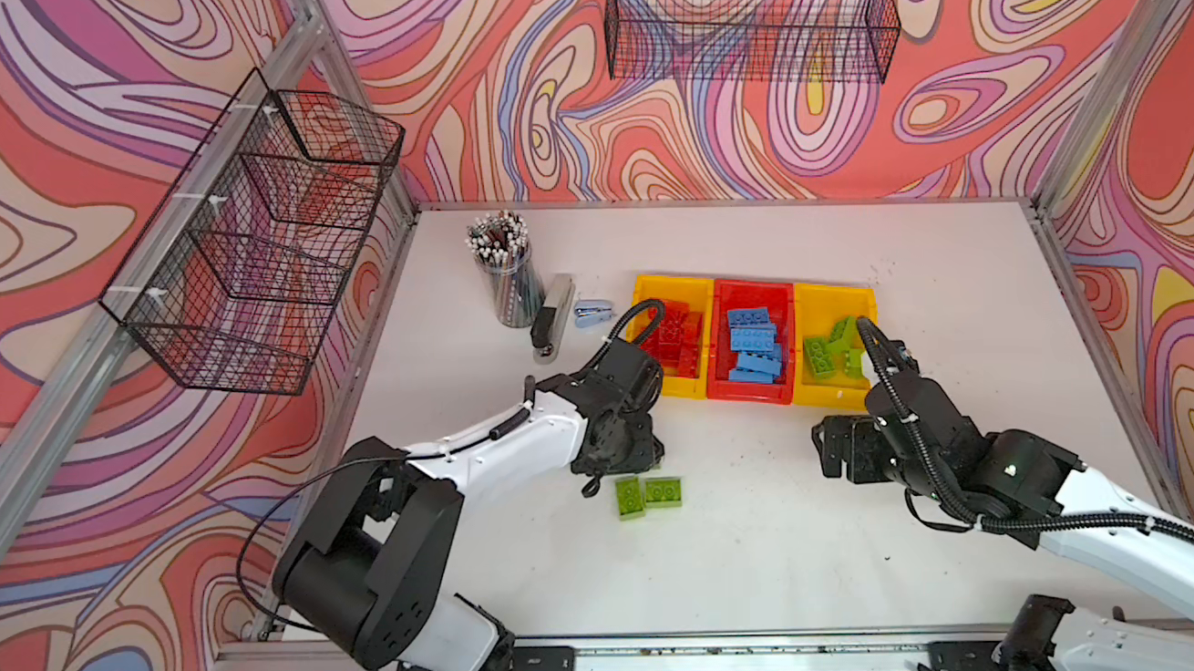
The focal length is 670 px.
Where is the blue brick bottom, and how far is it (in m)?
(756, 366), 0.977 m
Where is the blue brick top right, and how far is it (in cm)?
(746, 325), 104.6 cm
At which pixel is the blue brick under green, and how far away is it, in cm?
(762, 344), 99.8 cm
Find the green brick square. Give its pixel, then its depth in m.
(657, 491), 0.876 m
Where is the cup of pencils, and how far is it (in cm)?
(500, 241), 95.1 cm
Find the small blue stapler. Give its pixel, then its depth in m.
(585, 315), 1.048 m
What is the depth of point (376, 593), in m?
0.44
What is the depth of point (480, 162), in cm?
121.9
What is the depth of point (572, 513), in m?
0.87
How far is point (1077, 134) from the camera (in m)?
1.17
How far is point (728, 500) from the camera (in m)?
0.91
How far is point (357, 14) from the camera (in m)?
1.00
